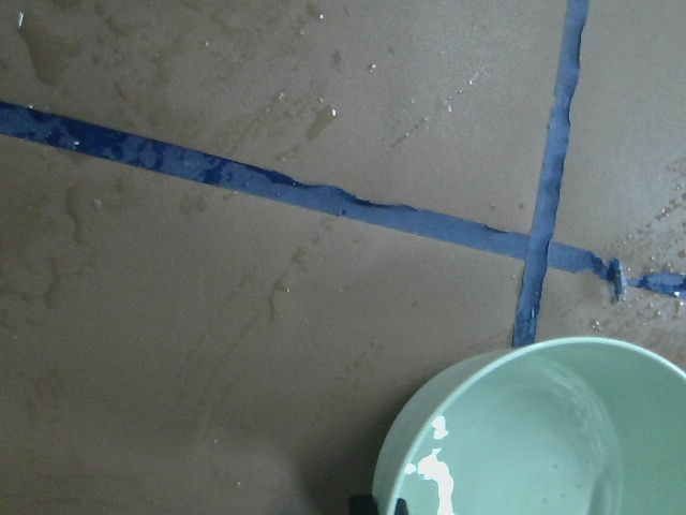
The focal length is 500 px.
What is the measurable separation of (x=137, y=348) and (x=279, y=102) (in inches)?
3.73

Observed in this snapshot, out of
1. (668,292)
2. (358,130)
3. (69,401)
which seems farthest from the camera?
(668,292)

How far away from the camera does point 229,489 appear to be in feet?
0.547

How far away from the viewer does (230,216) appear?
0.168 metres

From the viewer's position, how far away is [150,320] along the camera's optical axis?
0.162 metres

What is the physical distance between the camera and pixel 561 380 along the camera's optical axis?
18.8 centimetres

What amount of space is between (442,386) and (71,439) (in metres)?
0.118

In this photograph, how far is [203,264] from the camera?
0.166 meters

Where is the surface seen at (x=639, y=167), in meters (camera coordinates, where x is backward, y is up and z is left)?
(-0.205, 0.038, -0.122)

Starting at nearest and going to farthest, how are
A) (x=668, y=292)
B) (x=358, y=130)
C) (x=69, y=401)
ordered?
(x=69, y=401) < (x=358, y=130) < (x=668, y=292)

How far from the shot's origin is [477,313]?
0.616 ft

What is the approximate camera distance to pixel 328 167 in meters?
0.176

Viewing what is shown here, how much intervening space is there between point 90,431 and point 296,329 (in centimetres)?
7.2

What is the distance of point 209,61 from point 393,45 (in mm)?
66

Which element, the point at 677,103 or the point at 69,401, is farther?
the point at 677,103

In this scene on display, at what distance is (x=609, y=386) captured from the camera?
18.1 centimetres

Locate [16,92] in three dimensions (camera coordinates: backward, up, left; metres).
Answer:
(-0.154, 0.052, 0.102)

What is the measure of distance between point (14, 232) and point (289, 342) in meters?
0.093

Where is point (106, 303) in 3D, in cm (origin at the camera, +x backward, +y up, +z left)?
(-15.9, -1.4, 7.6)

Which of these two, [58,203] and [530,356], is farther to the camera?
[530,356]

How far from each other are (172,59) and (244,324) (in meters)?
0.091

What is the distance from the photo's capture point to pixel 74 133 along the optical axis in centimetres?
15.8
